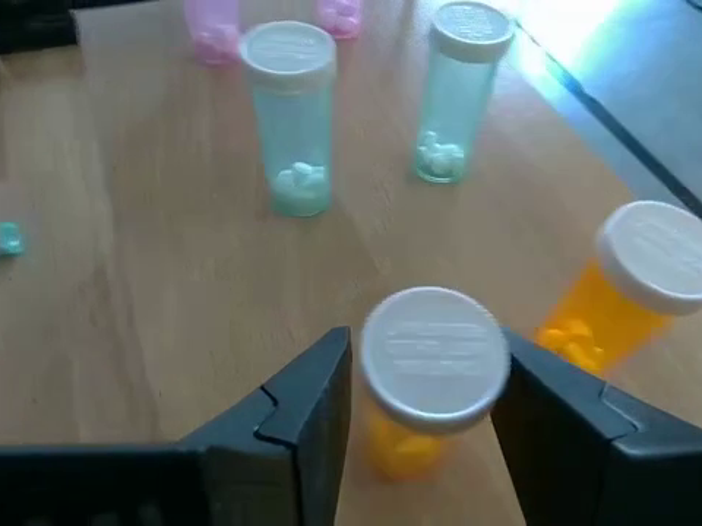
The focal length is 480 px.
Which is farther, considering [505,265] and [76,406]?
[76,406]

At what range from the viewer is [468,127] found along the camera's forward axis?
0.171m

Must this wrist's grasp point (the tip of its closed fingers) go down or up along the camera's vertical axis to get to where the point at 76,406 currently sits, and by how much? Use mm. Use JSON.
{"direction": "down", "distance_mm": 64}

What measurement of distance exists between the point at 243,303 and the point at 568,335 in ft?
0.327

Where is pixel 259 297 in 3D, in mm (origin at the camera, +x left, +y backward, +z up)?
(30, -158, -11)

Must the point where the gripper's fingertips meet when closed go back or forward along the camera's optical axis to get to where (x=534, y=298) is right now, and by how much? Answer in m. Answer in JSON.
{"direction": "forward", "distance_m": 0.048}

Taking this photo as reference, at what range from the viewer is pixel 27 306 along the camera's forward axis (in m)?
0.316

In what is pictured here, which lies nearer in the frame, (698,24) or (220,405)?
(220,405)

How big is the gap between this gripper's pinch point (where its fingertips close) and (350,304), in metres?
0.049

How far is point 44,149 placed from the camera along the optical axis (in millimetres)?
396

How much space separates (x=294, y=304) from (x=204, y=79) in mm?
125

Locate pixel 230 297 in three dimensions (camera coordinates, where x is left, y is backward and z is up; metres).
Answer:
(0.039, -0.158, -0.011)

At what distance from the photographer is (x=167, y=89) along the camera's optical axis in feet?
0.708

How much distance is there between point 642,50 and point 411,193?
238.9 cm

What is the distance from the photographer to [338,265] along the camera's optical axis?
0.532 feet

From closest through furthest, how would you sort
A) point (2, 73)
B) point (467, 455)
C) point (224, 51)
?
point (467, 455) → point (224, 51) → point (2, 73)

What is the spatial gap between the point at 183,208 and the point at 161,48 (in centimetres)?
10.4

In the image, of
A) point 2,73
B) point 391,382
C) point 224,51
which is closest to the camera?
point 391,382

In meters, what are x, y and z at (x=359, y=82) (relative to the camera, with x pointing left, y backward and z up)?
(-0.004, -0.215, 0.082)

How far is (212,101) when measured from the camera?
0.211 m

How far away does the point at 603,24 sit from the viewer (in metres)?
2.101

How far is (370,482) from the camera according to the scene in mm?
127

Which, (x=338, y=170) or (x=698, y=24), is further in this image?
(x=698, y=24)

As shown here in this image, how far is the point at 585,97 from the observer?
179.8 cm

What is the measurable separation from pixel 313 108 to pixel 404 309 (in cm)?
7.7

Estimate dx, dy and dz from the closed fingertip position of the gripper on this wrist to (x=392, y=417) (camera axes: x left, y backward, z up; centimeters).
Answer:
(1.0, 2.6, -0.8)

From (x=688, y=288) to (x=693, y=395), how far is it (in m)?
0.070
